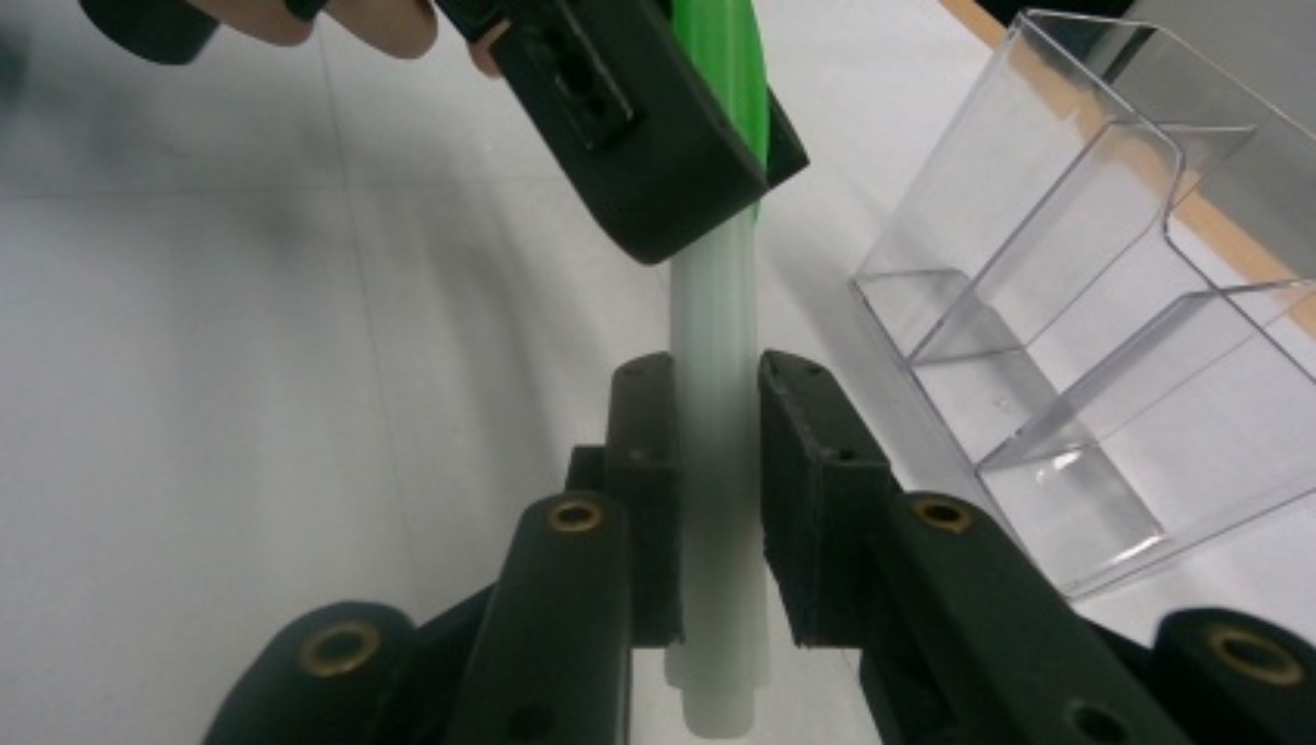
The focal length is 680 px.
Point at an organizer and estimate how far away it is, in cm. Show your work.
Pixel: (1084, 287)
Opposite edges: (984, 72), (1273, 506)
Apparent size = sqrt((1273 - 984)^2 + (506 - 72)^2) = 521 px
True size ≈ 12.6 cm
Distance from the camera = focal length * true size / apparent size = 680 * 12.6 / 521 = 16.4 cm
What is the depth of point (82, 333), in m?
0.166
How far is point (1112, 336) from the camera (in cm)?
16.2
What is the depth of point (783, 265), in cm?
24.7
